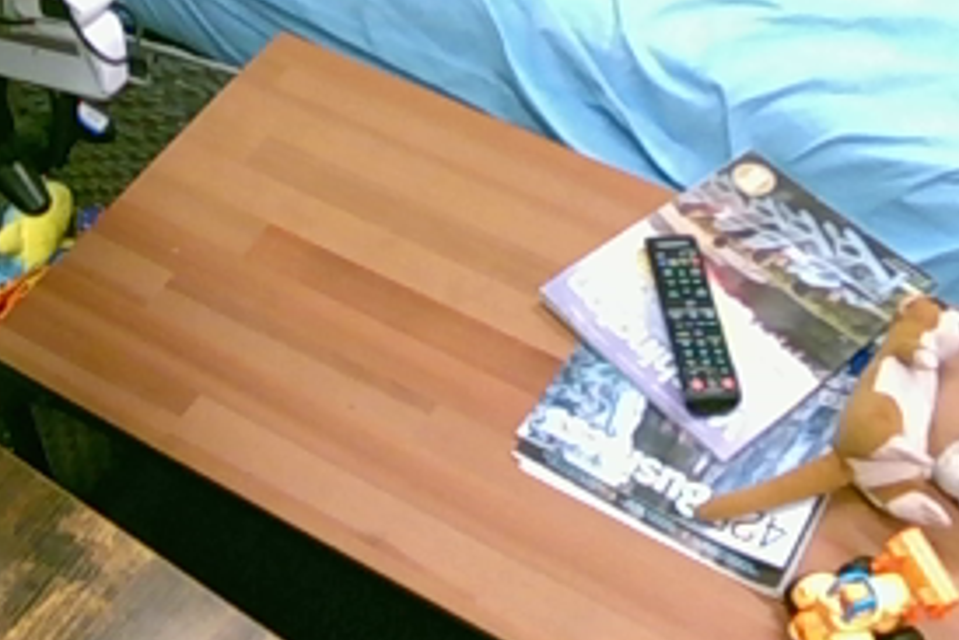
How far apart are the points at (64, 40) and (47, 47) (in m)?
0.021
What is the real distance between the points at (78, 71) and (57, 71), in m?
0.023
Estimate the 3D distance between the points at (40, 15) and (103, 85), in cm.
8.5
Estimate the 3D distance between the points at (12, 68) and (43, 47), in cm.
4.7
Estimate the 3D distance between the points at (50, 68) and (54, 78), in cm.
1.1
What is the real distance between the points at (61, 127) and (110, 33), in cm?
12.1
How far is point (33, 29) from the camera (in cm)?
129.9
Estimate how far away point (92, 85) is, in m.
1.306
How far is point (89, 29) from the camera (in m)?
1.270
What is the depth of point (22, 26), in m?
1.291
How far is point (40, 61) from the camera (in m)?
1.314
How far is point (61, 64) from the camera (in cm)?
130.7
